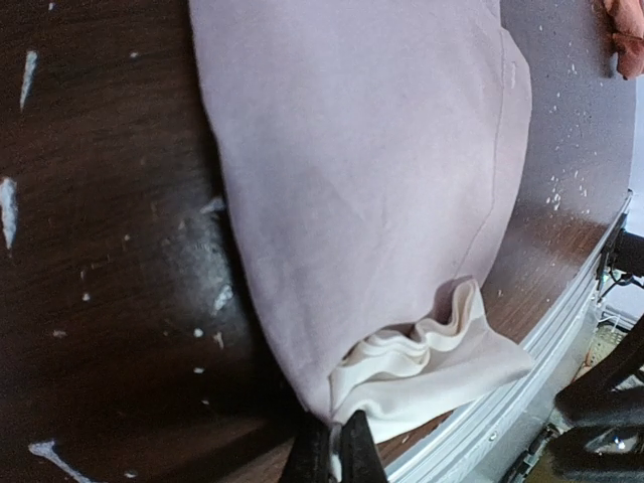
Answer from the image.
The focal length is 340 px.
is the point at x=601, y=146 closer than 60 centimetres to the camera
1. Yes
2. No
1. Yes
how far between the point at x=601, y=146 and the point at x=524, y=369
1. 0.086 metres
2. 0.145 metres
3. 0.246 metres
3. 0.246 metres
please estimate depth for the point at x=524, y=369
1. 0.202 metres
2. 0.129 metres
2. 0.129 metres
